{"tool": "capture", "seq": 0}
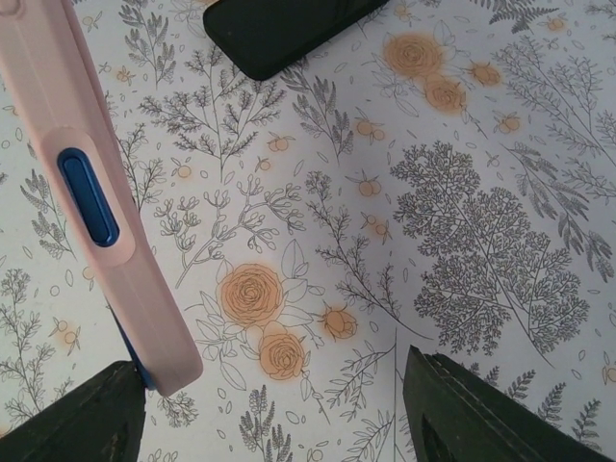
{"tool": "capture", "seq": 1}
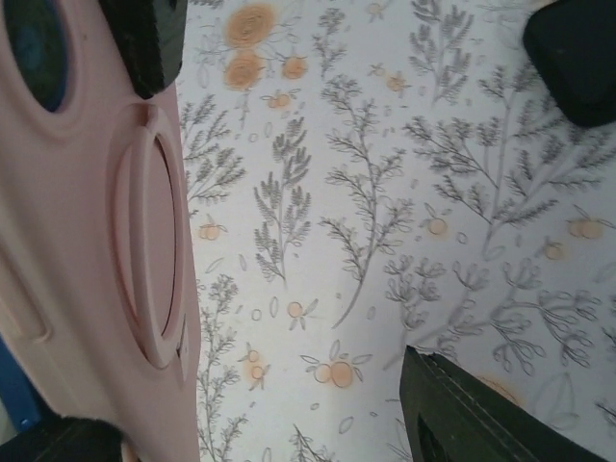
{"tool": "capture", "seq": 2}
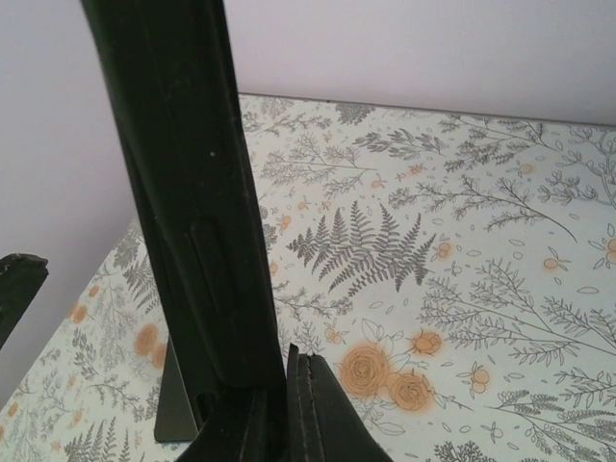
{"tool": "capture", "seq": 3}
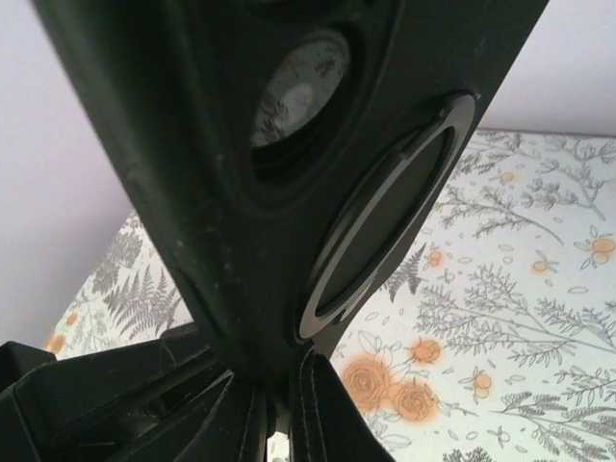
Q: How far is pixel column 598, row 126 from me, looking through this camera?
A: 35.9 cm.
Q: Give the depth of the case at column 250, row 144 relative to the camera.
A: 5.4 cm.
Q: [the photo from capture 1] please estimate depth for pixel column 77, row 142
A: 5.2 cm.
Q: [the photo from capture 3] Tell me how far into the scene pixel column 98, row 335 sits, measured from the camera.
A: 53.1 cm.
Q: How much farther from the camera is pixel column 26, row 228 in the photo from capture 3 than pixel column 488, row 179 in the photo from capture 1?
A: 34.9 cm.
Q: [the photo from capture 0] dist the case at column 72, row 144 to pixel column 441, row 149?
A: 26.8 cm.
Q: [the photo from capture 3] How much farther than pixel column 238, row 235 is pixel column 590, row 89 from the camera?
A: 27.1 cm.
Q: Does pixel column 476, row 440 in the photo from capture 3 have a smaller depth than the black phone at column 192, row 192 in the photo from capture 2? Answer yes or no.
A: No.
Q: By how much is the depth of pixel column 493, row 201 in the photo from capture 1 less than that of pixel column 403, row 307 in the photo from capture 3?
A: 13.3 cm.
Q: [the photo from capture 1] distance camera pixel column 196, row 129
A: 28.7 cm.
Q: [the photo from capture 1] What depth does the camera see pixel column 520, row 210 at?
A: 22.1 cm.
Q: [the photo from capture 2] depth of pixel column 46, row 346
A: 60.1 cm.
